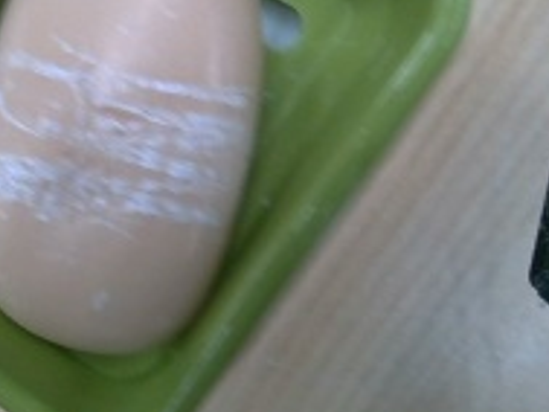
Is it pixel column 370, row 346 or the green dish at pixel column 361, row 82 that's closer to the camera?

the green dish at pixel column 361, row 82

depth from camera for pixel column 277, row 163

13.8 cm

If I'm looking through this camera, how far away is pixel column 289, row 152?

13.7 cm

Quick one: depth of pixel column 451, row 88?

15.5 cm

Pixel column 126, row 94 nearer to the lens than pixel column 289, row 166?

yes

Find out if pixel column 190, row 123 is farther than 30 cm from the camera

no

